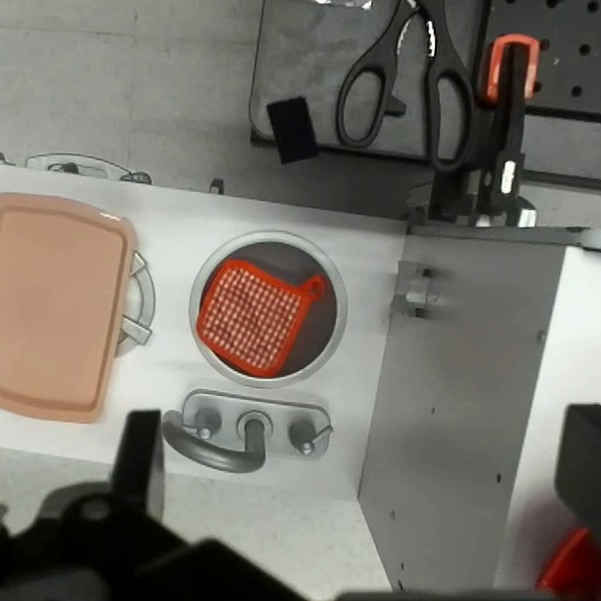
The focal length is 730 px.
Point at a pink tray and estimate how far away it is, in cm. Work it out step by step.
Position in the image: (49, 308)
Edges: (31, 416), (66, 199)
Size in the image = sqrt((66 - 31)^2 + (416 - 199)^2) = 220 px
Real size ≈ 23.1 cm
Depth = focal length * real size / size in the image = 730 * 23.1 / 220 = 76.7 cm
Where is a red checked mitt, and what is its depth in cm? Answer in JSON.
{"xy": [254, 317], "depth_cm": 79.5}
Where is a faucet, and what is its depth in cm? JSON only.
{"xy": [253, 436], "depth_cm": 73.4}
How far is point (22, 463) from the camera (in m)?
1.32
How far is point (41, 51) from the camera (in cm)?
117.7
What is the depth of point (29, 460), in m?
1.32
